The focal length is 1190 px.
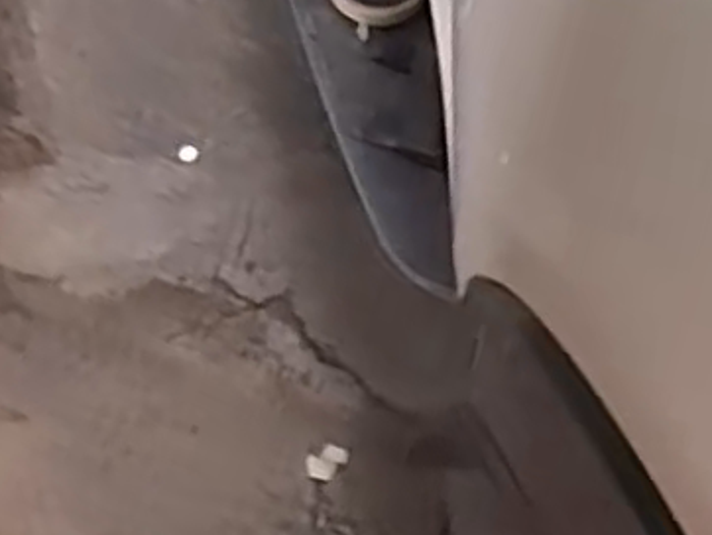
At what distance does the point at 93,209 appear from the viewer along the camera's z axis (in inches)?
51.62

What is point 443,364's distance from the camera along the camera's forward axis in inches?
46.92

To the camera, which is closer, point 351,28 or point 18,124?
point 351,28

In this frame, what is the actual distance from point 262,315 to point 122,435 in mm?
192

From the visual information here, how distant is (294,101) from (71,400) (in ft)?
1.41

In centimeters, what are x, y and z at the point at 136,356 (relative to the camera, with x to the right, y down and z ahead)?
(-22.9, 9.4, 125.2)

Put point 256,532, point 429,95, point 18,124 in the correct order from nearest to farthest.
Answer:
1. point 429,95
2. point 256,532
3. point 18,124

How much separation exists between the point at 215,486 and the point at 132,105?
0.46m

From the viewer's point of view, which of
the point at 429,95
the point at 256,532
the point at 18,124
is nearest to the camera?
the point at 429,95

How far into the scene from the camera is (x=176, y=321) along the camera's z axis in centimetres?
127.3

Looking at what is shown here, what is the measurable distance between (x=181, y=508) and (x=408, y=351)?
274mm

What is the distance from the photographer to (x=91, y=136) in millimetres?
1347

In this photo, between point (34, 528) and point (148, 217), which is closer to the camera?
point (34, 528)

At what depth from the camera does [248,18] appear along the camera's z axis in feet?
4.63

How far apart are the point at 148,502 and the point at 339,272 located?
308 mm

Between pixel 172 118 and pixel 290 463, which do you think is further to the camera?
pixel 172 118

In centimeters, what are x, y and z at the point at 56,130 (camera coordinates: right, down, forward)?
(-33.3, -15.2, 133.5)

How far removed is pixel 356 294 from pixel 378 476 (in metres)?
0.20

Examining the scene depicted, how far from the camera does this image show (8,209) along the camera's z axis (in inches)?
50.96

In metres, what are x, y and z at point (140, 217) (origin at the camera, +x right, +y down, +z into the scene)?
(-0.236, -0.055, 1.315)

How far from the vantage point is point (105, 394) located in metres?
1.23

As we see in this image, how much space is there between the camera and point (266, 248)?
1306 mm

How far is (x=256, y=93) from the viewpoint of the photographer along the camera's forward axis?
140.4 centimetres
